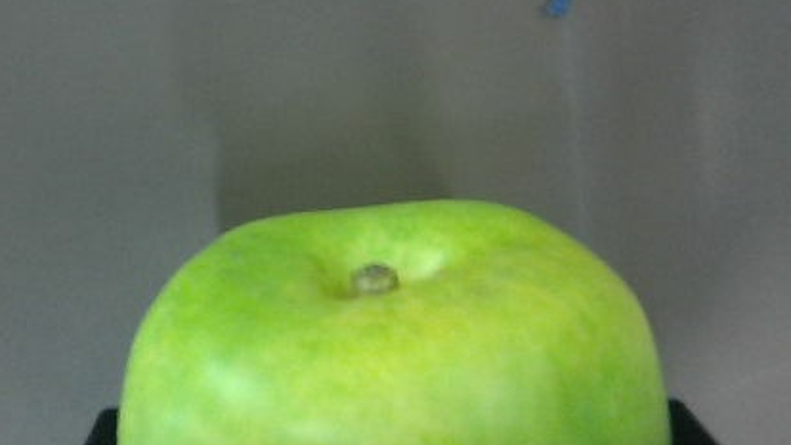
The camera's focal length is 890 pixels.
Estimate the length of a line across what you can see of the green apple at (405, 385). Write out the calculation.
Real size ≈ 8.2 cm
Opposite edges: (125, 385), (662, 385)
Size in the image = 662 - 125 = 537 px
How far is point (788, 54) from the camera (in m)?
0.154
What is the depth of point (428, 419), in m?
0.117
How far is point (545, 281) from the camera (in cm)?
13.5
